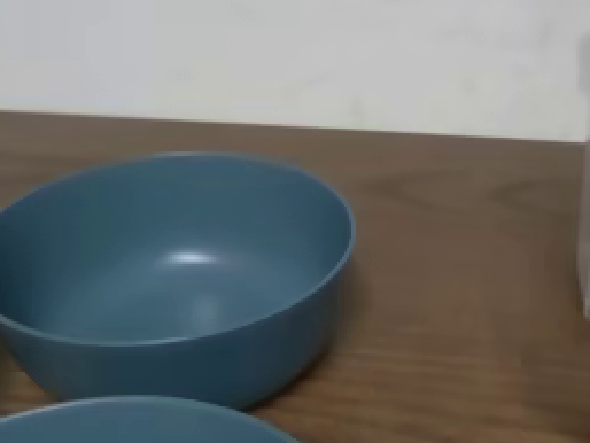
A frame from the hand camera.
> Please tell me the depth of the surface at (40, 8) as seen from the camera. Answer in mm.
About 618 mm.
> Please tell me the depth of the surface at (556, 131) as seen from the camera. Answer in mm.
About 576 mm.
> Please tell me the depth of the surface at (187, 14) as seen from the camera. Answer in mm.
About 594 mm.
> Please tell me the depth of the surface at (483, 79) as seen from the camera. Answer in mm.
About 568 mm.
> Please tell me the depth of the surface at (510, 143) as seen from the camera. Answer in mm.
About 580 mm.
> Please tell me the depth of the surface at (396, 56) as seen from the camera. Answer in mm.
About 574 mm.
